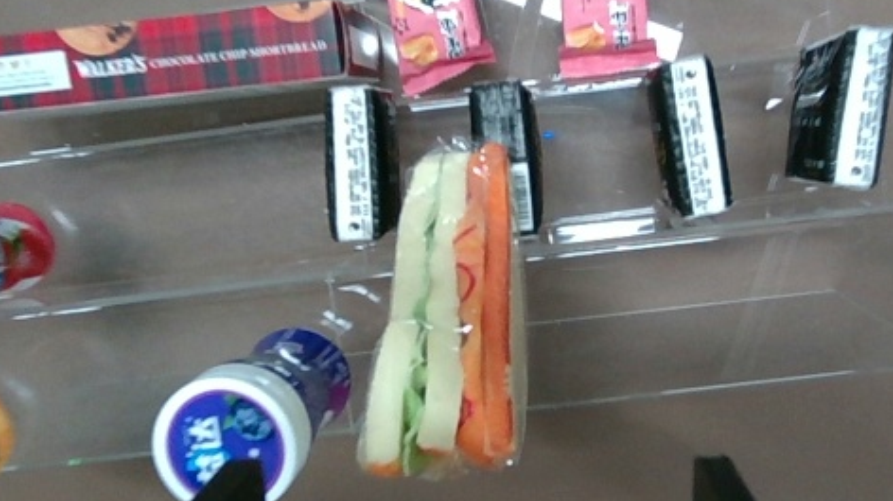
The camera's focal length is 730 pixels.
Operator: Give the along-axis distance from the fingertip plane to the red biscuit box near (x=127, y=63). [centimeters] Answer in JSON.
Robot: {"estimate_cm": 23.8}
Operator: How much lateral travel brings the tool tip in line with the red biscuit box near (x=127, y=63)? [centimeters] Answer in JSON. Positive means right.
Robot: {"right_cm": -20.3}
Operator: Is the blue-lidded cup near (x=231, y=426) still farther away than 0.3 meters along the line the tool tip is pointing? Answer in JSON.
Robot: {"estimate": false}
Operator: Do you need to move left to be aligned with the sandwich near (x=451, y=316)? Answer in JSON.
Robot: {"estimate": true}
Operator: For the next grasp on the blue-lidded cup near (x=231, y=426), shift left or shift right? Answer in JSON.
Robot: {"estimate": "left"}
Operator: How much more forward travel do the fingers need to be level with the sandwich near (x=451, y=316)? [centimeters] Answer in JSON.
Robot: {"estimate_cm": 12.3}
